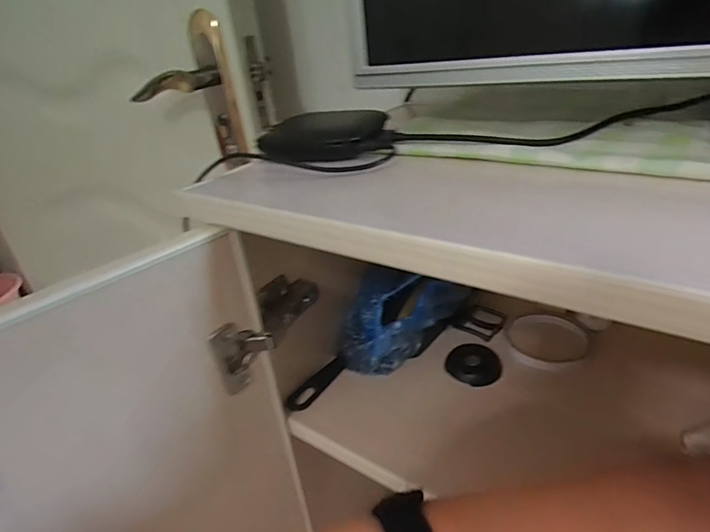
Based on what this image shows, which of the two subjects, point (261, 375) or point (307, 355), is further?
point (307, 355)

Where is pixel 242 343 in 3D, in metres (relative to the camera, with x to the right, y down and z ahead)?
(-0.090, 0.062, 0.362)

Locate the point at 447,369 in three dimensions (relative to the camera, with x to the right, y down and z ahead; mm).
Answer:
(92, 103, 448)

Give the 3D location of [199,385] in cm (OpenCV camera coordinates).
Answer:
(-11.7, 9.0, 33.9)

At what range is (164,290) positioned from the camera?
0.966 feet

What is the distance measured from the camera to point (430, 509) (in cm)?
21.6

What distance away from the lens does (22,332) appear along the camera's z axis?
0.783 ft

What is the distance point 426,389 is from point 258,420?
16.0 cm

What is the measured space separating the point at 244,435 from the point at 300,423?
0.060m

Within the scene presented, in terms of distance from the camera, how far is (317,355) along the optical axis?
45.8cm

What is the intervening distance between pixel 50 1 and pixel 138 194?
1.271ft

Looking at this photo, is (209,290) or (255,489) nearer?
(209,290)

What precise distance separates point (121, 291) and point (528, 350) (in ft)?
1.242

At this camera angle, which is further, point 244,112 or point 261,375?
point 244,112

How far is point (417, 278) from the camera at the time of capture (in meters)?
0.463

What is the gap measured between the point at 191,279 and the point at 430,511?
8.02 inches

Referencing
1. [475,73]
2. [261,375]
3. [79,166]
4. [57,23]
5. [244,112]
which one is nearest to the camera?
[261,375]

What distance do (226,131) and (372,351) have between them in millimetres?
327

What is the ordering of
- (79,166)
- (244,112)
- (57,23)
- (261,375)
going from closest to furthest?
(261,375), (244,112), (57,23), (79,166)

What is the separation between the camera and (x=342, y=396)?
43.8cm

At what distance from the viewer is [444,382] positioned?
1.441 feet

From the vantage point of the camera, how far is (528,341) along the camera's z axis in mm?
469

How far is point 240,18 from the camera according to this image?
1.646 ft
